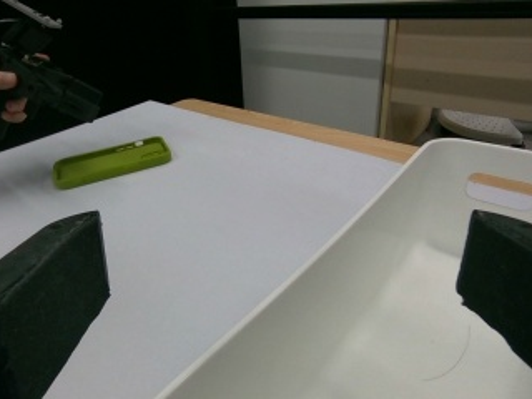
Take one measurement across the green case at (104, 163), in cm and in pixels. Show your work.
Physical span ≈ 15.3 cm
Opposite edges: (54, 176), (168, 148)
Apparent span = sqrt((168 - 54)^2 + (176 - 148)^2) = 117 px
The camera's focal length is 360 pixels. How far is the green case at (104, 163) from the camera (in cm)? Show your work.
Depth = focal length * physical span / apparent span = 360 * 15.3 / 117 = 47.1 cm
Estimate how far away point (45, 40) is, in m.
0.428
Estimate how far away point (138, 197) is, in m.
0.416
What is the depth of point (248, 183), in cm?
41.7
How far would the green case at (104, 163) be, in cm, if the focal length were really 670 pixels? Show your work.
Depth = focal length * physical span / apparent span = 670 * 15.3 / 117 = 87.6 cm
